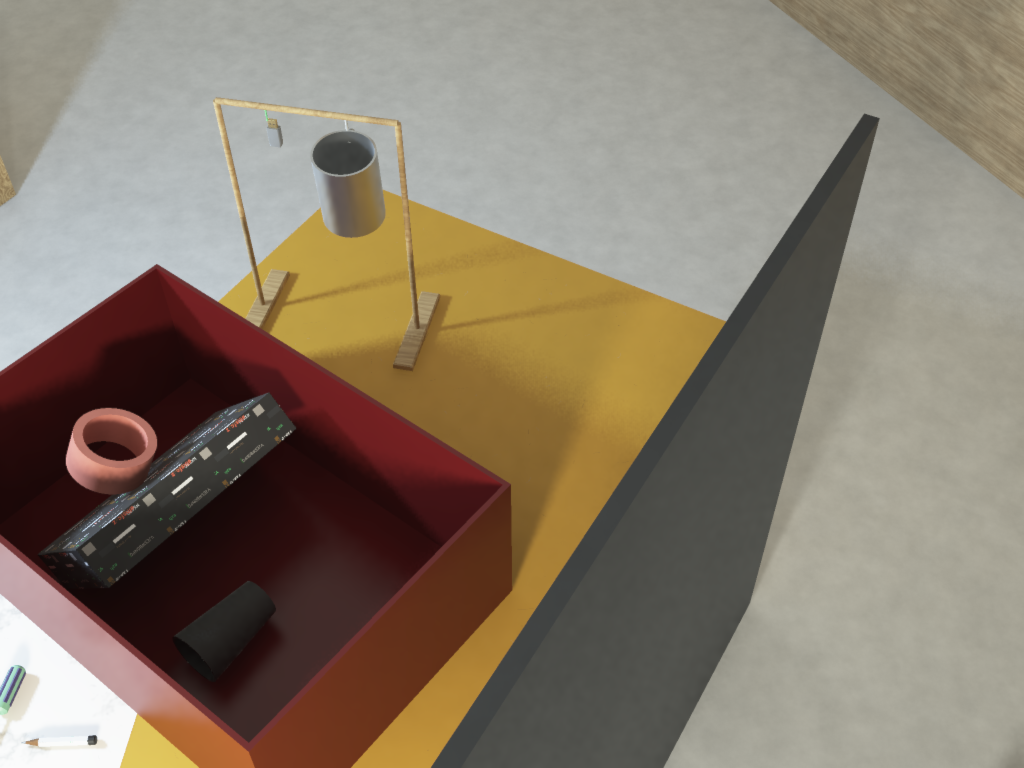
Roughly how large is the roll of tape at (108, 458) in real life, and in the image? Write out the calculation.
True span ≈ 10.8 cm
Edges: (98, 492), (123, 410)
Apparent span = √((123 - 98)² + (492 - 410)²) = 86 px
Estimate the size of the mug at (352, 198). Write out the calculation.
True span ≈ 14.0 cm
Edges: (339, 130), (360, 236)
Apparent span = √((360 - 339)² + (236 - 130)²) = 108 px
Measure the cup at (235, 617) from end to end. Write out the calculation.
True span ≈ 12.5 cm
Edges: (190, 663), (263, 590)
Apparent span = √((263 - 190)² + (663 - 590)²) = 103 px
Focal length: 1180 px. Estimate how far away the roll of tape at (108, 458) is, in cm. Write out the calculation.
Distance from the camera = focal length · true span / apparent span = 1180 · 10.8 / 86 = 148.2 cm
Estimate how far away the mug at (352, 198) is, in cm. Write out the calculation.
Distance from the camera = focal length · true span / apparent span = 1180 · 14.0 / 108 = 153.0 cm
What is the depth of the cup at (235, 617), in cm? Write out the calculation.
Distance from the camera = focal length · true span / apparent span = 1180 · 12.5 / 103 = 143.2 cm
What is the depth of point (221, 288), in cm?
289.3
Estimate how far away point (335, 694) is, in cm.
120.6
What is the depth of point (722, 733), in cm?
210.6
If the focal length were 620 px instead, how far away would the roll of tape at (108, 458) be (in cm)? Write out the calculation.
Distance from the camera = focal length · true span / apparent span = 620 · 10.8 / 86 = 77.9 cm
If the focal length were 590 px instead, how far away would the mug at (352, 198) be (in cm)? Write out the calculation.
Distance from the camera = focal length · true span / apparent span = 590 · 14.0 / 108 = 76.5 cm
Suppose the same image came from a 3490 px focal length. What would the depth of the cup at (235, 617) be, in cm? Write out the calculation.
Distance from the camera = focal length · true span / apparent span = 3490 · 12.5 / 103 = 423.5 cm
